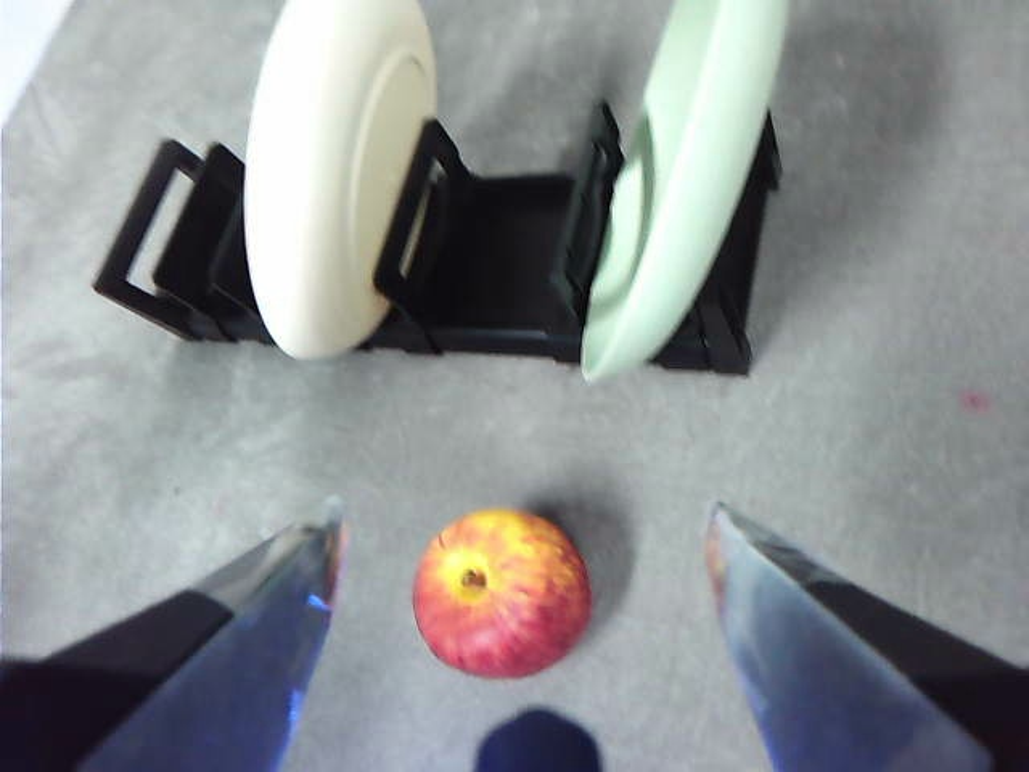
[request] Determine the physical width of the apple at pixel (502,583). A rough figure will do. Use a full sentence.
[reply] A grasp on the apple at pixel (502,583) requires a jaw opening of about 7 cm.
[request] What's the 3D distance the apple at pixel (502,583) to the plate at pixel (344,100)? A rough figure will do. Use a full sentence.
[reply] Going straight from the apple at pixel (502,583) to the plate at pixel (344,100) covers 20 cm.
